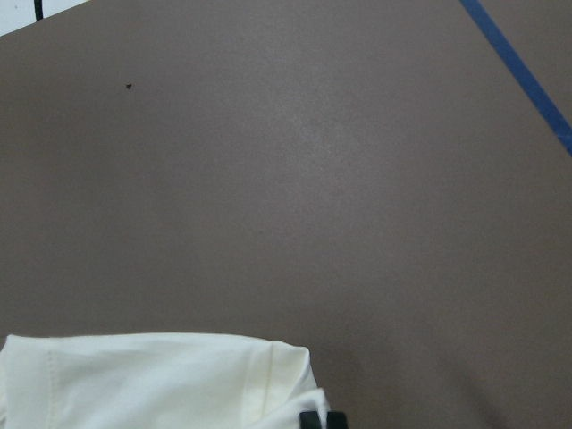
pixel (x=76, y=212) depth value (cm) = 23.7
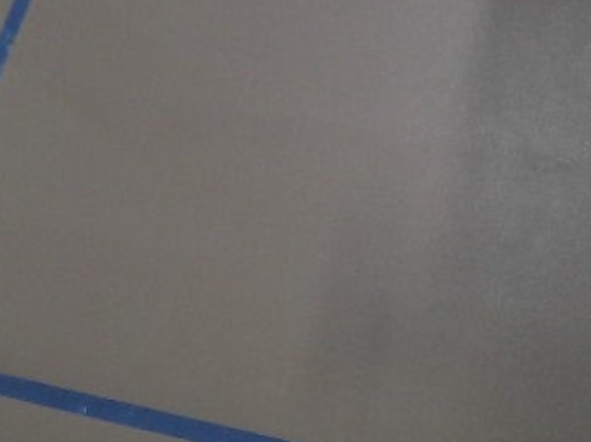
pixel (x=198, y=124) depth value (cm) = 40.2
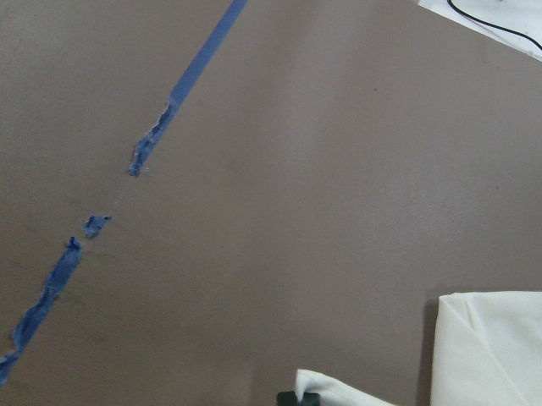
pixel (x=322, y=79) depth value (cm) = 28.7
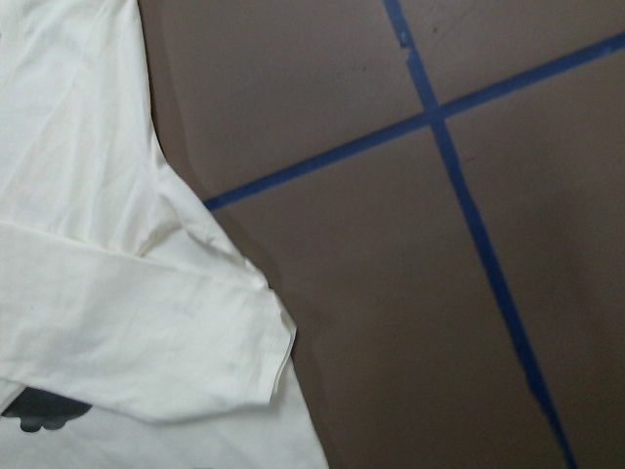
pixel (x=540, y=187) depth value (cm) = 28.8
